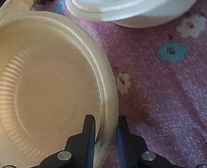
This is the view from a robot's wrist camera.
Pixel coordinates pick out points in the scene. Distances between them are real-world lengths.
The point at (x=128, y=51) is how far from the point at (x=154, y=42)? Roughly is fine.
26 millimetres.

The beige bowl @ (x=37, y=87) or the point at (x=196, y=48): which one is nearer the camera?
The point at (x=196, y=48).

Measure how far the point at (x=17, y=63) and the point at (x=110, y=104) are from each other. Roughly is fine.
102 millimetres.

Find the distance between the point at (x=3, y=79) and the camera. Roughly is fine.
160 millimetres.

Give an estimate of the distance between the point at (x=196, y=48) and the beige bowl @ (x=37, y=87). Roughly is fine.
141 millimetres.

